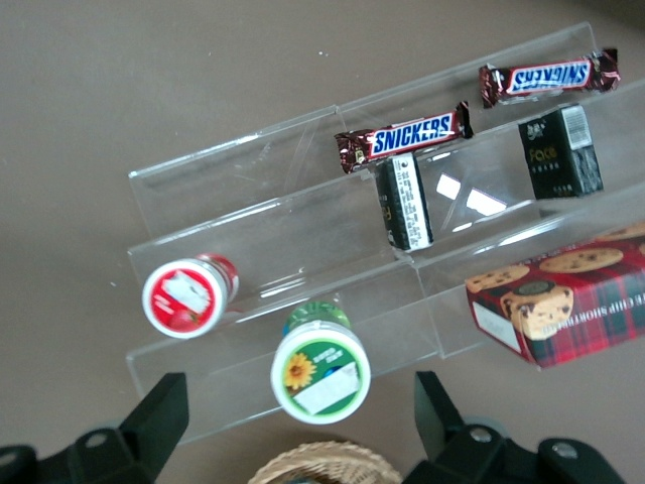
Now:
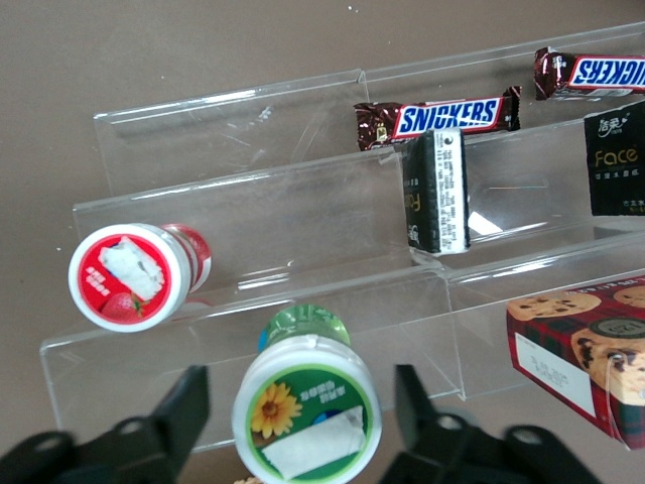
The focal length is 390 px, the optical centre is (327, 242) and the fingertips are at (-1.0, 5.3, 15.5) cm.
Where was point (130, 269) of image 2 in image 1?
[185, 293]
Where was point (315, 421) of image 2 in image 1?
[325, 375]
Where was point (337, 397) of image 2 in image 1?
[337, 358]
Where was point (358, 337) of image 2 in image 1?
[358, 321]
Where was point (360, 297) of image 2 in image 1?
[354, 291]
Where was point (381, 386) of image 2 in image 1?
[378, 356]
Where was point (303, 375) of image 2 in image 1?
[313, 346]
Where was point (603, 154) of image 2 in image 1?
[534, 152]
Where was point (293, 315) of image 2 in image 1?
[305, 309]
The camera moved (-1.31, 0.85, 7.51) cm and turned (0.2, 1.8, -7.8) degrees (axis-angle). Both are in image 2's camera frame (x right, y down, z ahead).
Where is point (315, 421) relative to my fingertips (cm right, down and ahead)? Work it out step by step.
Same point in image 1: (325, 375)
Lens distortion: small
Corrected for the turn = (325, 375) rotated by (-0.2, -1.8, 7.8) degrees = (295, 374)
Disparity in y = 374 - 421 = -47 px
Pixels from centre = 374 - 242 = 132 px
Depth = (focal length · move down - pixels from centre · move ahead) / disparity = (390 · 0.85 - 132 · 7.51) / (-47) = (331.5 - 991.32) / (-47) = -659.82 / (-47) = 14.0 cm
Right of the camera = (x - centre x) · depth / focal length = (315 - 327) · 14.0 / 390 = -0.4 cm
Down from the camera = (y - centre y) · depth / focal length = (421 - 242) · 14.0 / 390 = 6.4 cm
Offset = (right, down, depth) - fingertips = (-0.4, 6.4, 14.0) - (-1.0, 5.3, 15.5) = (0.6, 1.1, -1.5) cm
Would the fingertips close on that exact spot? yes
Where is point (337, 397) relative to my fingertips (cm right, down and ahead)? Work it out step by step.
Same point in image 1: (337, 358)
Lens distortion: small
Corrected for the turn = (337, 358) rotated by (-0.2, -1.8, 7.8) degrees = (309, 359)
Disparity in y = 359 - 397 = -38 px
Pixels from centre = 359 - 242 = 117 px
Depth = (focal length · move down - pixels from centre · move ahead) / disparity = (390 · 0.85 - 117 · 7.51) / (-38) = (331.5 - 878.67) / (-38) = -547.17 / (-38) = 14.4 cm
Right of the camera = (x - centre x) · depth / focal length = (337 - 327) · 14.4 / 390 = 0.4 cm
Down from the camera = (y - centre y) · depth / focal length = (397 - 242) · 14.4 / 390 = 5.7 cm
Offset = (right, down, depth) - fingertips = (0.4, 5.7, 14.4) - (-1.0, 5.3, 15.5) = (1.4, 0.4, -1.1) cm
Would the fingertips close on that exact spot? yes
